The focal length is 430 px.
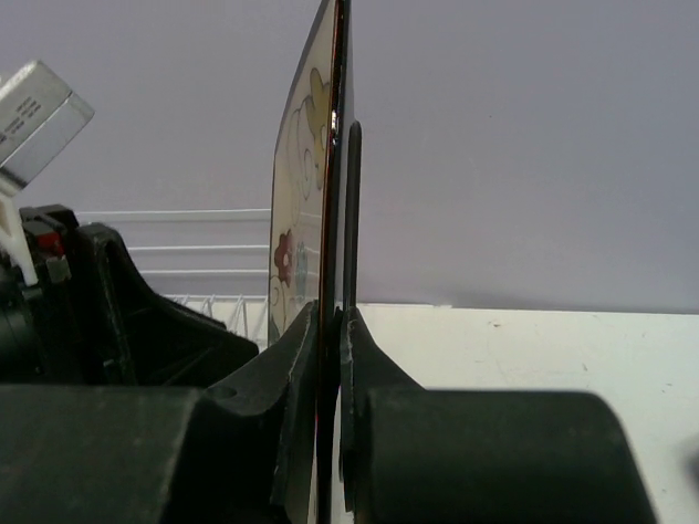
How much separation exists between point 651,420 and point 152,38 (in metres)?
0.476

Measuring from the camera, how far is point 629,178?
34.9 cm

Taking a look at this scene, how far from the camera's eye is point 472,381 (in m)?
0.364

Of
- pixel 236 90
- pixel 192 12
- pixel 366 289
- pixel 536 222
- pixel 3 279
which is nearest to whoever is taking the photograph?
pixel 3 279

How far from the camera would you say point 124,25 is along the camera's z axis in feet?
1.042

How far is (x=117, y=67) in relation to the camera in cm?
33.8

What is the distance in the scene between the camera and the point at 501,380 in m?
0.363

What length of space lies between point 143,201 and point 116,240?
10.93 inches

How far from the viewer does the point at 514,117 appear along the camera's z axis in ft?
1.098

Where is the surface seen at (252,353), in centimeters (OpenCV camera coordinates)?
(-5.5, 5.2, 24.4)

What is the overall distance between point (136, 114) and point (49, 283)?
255 mm

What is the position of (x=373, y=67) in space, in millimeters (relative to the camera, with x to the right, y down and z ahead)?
(18, -145, 324)

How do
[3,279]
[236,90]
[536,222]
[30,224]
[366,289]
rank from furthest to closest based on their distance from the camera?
[366,289] > [536,222] > [236,90] > [30,224] > [3,279]

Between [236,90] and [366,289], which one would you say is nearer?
[236,90]

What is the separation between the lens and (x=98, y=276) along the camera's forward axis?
0.161 metres

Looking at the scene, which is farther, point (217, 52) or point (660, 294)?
point (660, 294)

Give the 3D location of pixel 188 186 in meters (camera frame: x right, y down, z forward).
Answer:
(-0.149, -0.070, 0.401)

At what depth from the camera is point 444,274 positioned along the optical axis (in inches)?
16.78

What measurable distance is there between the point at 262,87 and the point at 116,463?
0.348m

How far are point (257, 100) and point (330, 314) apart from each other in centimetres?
27.6

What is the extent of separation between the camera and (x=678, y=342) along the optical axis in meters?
0.381

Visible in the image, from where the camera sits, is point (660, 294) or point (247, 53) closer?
point (247, 53)

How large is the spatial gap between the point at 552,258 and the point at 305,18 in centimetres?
29.1
